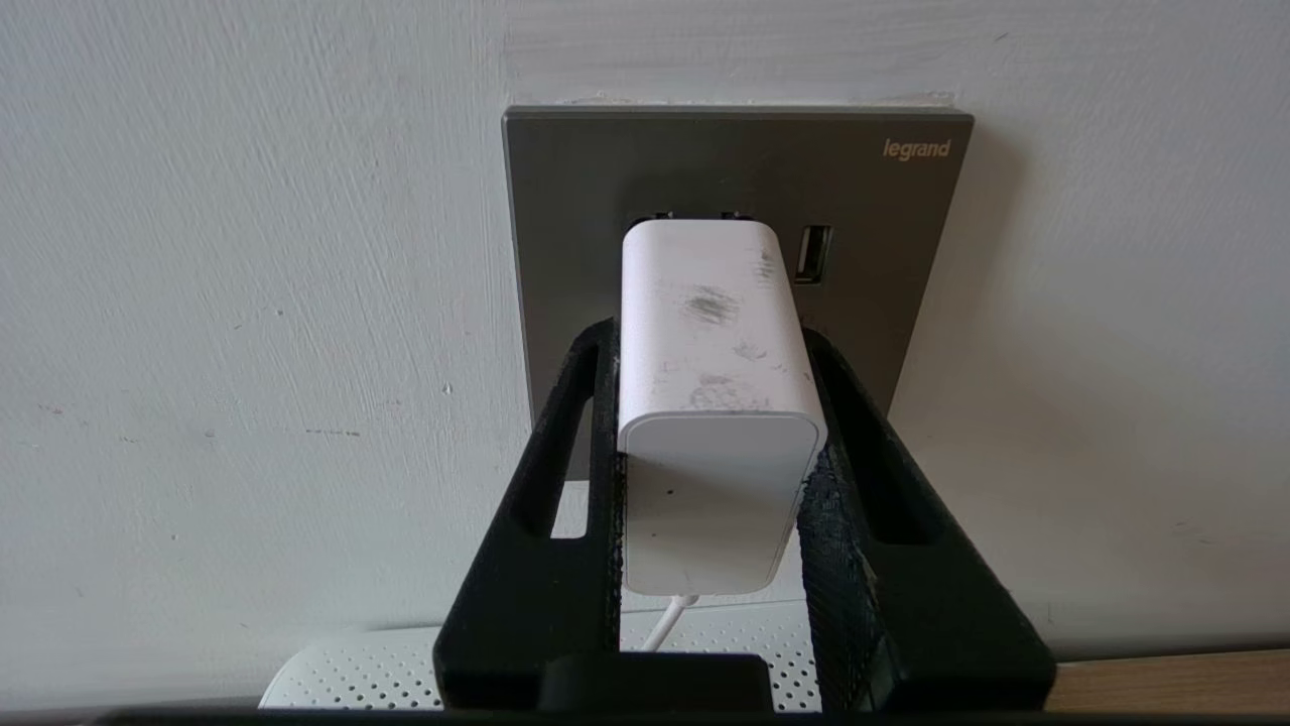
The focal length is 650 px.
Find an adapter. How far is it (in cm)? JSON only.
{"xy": [719, 422], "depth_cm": 9.4}
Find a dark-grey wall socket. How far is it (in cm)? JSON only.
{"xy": [586, 201], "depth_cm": 12.5}
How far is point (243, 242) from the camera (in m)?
0.133
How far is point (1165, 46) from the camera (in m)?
0.124
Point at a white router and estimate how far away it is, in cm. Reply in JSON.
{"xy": [363, 670], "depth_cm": 19.7}
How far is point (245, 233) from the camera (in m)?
0.132
